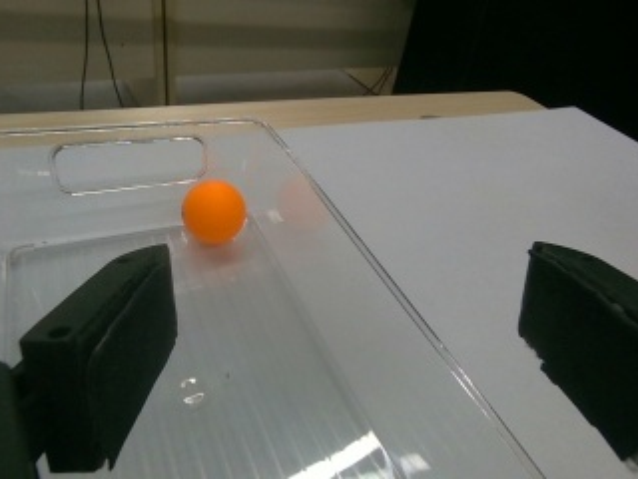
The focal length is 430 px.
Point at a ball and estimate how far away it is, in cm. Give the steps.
Position in the image: (214, 212)
Endpoints: (190, 188), (236, 235)
Span in the image = sqrt((236 - 190)^2 + (235 - 188)^2) = 66 px
Real span: about 4.0 cm
Distance = focal length * real span / span in the image = 430 * 4.0 / 66 = 26.1 cm
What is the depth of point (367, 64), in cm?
174.9
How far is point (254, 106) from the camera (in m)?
0.500
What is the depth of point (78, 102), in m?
1.582
